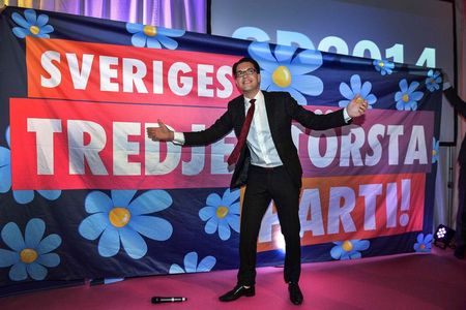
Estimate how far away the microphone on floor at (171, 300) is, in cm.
212.7
